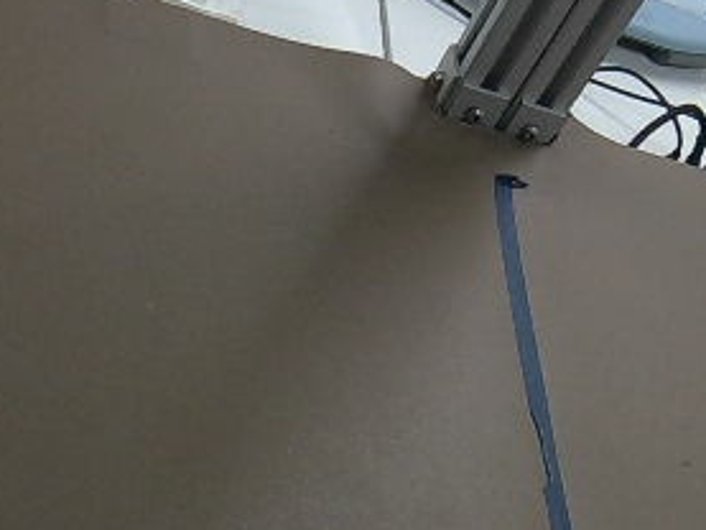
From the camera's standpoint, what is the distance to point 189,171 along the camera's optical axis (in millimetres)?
515

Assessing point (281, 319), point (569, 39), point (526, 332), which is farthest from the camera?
point (569, 39)

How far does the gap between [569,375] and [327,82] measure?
188 millimetres

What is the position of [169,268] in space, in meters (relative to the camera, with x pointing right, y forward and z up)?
(-0.072, 0.475, -0.002)

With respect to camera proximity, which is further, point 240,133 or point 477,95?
point 477,95

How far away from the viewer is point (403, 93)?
0.609 m

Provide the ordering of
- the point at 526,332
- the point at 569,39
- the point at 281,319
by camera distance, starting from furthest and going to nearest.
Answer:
the point at 569,39, the point at 526,332, the point at 281,319

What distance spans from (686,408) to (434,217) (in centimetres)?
14.8

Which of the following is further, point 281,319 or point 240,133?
point 240,133

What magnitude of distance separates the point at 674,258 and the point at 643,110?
29.5 cm

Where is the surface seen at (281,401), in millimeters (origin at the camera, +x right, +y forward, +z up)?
(-27, 453, -52)

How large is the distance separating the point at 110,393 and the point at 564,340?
215 millimetres

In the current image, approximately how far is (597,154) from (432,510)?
272 millimetres

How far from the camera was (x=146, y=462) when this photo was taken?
41.3 centimetres

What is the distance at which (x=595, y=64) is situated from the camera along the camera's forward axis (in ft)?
1.926

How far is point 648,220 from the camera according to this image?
2.055 feet

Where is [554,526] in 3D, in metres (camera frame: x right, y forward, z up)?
(0.080, 0.464, -0.104)

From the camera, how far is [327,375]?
47.1 cm

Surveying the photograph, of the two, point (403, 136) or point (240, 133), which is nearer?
point (240, 133)

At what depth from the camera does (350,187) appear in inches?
21.61

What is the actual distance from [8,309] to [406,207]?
0.643 ft

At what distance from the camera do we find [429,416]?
1.566ft

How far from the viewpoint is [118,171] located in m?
0.498
